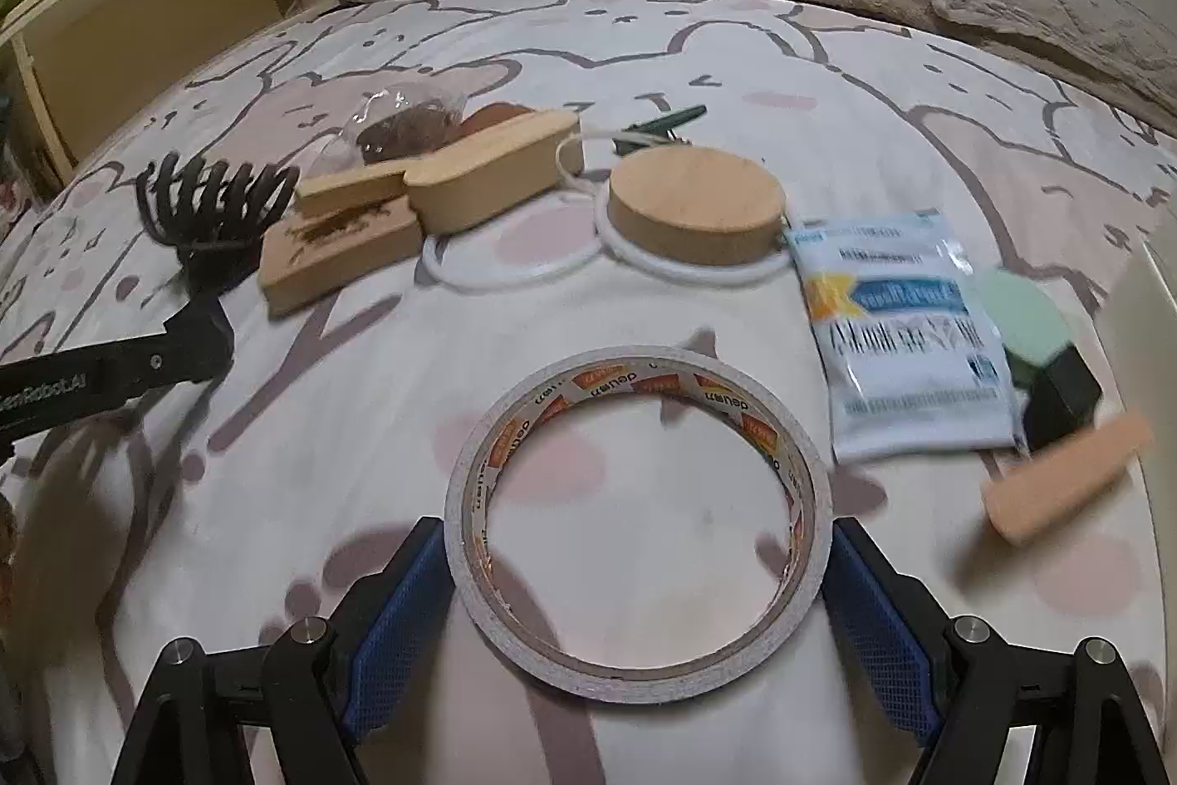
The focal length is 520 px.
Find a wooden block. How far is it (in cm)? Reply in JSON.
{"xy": [494, 169], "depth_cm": 18.7}
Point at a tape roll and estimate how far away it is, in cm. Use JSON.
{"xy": [615, 371], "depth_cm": 13.7}
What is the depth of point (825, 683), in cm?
9.3
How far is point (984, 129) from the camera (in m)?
0.27
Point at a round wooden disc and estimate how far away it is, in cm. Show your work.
Location: (688, 203)
Opposite edges: (608, 190), (782, 218)
Size in pixels = sqrt((782 - 608)^2 + (218 - 190)^2) = 176 px
True size: about 6.2 cm
Depth = focal length * true size / size in pixels = 520 * 6.2 / 176 = 18.3 cm
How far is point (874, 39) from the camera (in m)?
0.38
